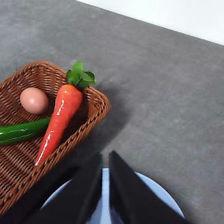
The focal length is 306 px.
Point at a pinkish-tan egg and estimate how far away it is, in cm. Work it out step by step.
Location: (33, 101)
Opposite edges: (20, 101), (48, 101)
Span in the image = 48 − 20 = 28 px
Actual span ≈ 5.0 cm
Depth = focal length × actual span / span in the image = 306 × 5.0 / 28 = 54.6 cm
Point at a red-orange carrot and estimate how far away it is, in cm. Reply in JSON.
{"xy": [59, 119], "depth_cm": 47.1}
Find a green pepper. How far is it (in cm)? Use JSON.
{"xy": [11, 133], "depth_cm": 48.6}
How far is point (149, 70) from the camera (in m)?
0.62
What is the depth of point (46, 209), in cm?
7.8
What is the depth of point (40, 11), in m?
0.83
